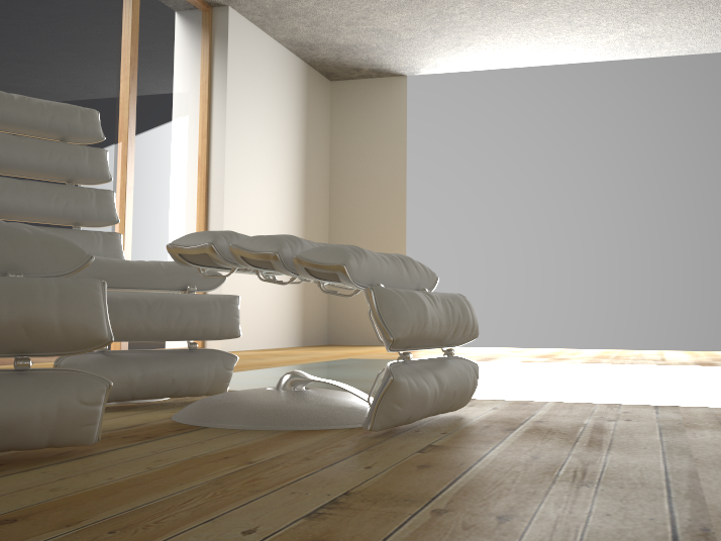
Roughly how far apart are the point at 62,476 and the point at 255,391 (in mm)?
816

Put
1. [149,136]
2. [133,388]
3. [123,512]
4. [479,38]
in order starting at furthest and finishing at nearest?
1. [479,38]
2. [149,136]
3. [133,388]
4. [123,512]

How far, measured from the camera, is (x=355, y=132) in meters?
8.21

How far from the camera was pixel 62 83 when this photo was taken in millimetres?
4783

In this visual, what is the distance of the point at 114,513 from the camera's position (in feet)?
3.57

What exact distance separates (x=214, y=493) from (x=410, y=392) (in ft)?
2.16

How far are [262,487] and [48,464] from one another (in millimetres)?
399

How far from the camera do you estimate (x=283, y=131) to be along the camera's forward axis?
7.24m

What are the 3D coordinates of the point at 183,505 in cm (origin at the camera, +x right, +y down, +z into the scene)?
(-22, 29, 114)

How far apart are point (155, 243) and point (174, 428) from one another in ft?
12.8

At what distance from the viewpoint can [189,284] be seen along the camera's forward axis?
2550 mm

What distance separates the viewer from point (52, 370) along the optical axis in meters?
1.52

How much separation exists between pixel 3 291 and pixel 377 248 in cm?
669

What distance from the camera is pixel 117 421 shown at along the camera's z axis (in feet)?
6.69

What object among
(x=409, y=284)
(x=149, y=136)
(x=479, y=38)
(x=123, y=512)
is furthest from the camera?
(x=479, y=38)

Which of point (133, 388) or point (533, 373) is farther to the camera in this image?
point (533, 373)

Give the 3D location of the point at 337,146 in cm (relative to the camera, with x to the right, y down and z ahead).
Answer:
(-21, -115, 826)

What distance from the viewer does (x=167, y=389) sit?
2.42 m

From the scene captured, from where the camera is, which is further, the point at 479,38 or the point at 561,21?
the point at 479,38

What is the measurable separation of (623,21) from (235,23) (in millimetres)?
2854

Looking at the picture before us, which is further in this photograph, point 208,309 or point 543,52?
point 543,52

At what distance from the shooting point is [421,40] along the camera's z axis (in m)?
7.06

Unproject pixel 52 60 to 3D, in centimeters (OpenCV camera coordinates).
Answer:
(-162, -111, 470)
